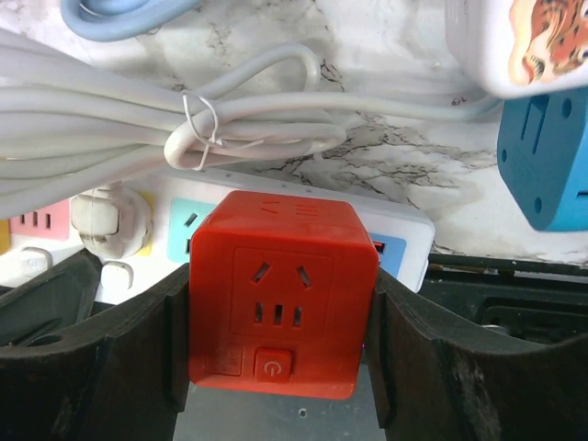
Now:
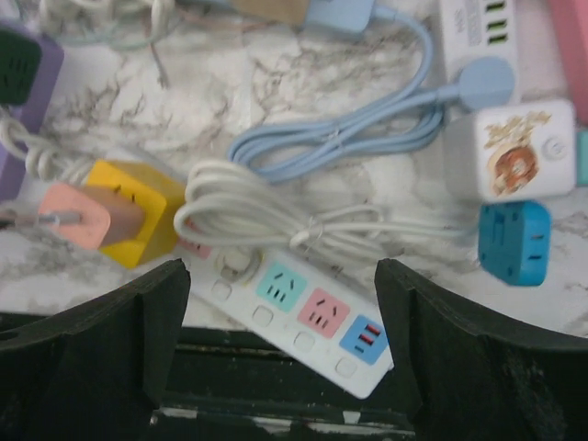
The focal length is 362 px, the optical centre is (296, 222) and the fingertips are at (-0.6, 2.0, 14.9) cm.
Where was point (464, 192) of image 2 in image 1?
[466, 63]
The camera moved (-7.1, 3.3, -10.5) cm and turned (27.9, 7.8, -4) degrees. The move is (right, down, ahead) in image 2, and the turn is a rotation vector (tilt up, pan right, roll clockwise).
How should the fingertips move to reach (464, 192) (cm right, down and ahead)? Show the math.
Same point in image 1: (466, 63)
Lens distortion: small
Corrected for the turn = (466, 63) rotated by (-27.9, -7.8, 4) degrees = (402, 261)
Shift in y = 261 − 192 = 69 px
Pixels from centre = 261 − 222 = 39 px
Depth = (focal length × move down − pixels from centre × move ahead) ÷ shift = (362 × 3.3 − 39 × (-10.5)) ÷ 69 = (1194.6 − (-409.5)) ÷ 69 = 1604.1 ÷ 69 = 23.2 cm
Right of the camera = (x − centre x) × depth ÷ focal length = (464 − 296) × 23.2 ÷ 362 = 10.8 cm
Down from the camera = (y − centre y) × depth ÷ focal length = (192 − 222) × 23.2 ÷ 362 = -1.9 cm
From the fingertips = (right, down, depth) − fingertips = (10.8, -1.9, 23.2) − (-0.6, 2.0, 14.9) = (11.4, -3.9, 8.3) cm
Between the fingers? no
